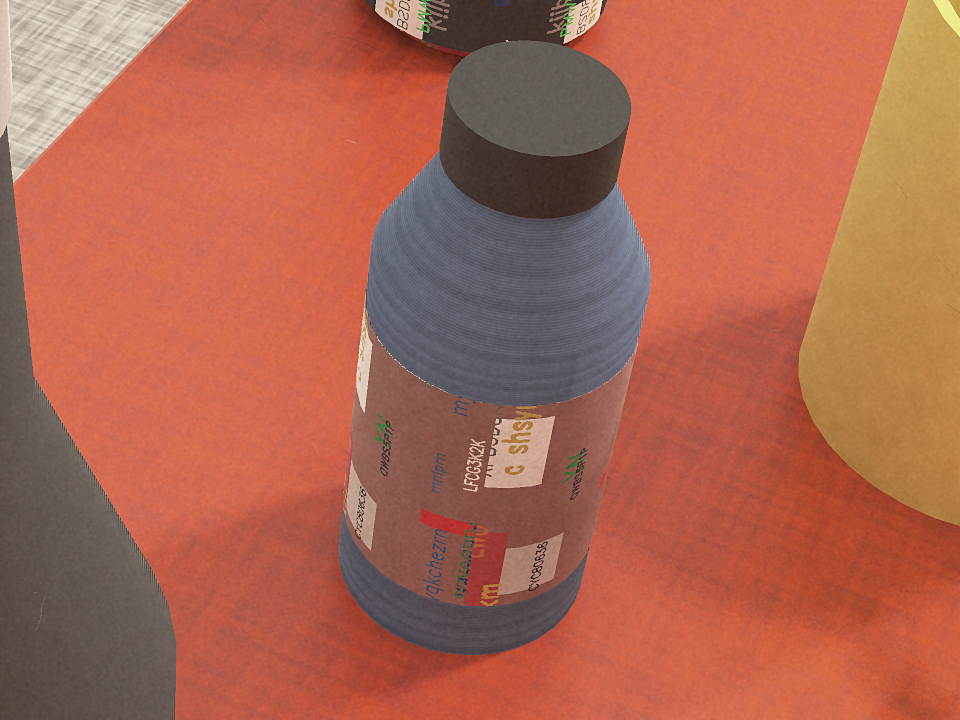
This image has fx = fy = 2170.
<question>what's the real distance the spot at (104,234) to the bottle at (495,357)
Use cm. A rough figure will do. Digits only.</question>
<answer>16</answer>
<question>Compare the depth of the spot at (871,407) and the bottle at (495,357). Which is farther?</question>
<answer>spot at (871,407)</answer>
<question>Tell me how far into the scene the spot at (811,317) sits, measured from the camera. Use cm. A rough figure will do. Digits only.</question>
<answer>48</answer>
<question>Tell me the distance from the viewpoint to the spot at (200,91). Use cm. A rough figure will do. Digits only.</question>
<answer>53</answer>
